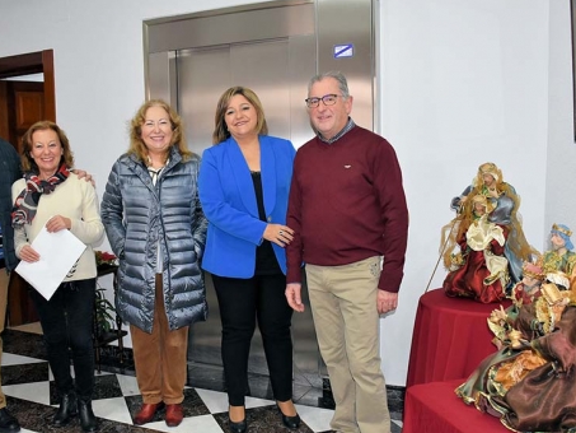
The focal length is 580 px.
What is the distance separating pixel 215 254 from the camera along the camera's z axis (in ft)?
8.27

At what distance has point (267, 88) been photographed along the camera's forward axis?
3153 millimetres

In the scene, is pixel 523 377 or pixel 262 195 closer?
pixel 523 377

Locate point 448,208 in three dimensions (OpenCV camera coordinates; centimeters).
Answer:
(76, -4, 285)

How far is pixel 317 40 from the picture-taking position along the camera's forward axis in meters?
2.96

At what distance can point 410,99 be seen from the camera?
113 inches

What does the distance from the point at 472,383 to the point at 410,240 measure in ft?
4.65

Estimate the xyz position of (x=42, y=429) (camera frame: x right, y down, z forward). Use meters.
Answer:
(-1.17, 1.01, 2.67)

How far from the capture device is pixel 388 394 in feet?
9.82

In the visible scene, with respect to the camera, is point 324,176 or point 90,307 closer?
point 324,176

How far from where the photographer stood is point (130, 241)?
8.57 ft

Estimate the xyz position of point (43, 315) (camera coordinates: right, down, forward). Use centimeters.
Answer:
(-111, 45, 258)

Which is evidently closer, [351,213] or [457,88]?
[351,213]

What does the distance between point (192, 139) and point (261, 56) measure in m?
0.63

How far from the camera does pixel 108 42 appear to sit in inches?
140

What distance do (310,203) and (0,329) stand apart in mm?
1568

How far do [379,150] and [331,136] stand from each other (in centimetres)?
20

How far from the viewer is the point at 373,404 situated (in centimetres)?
224

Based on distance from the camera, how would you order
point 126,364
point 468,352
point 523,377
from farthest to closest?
1. point 126,364
2. point 468,352
3. point 523,377

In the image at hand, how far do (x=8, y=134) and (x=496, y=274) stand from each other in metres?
3.74

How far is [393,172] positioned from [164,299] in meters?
1.18

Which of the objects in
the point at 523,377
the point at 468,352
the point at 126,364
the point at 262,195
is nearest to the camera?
the point at 523,377

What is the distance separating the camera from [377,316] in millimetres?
2231
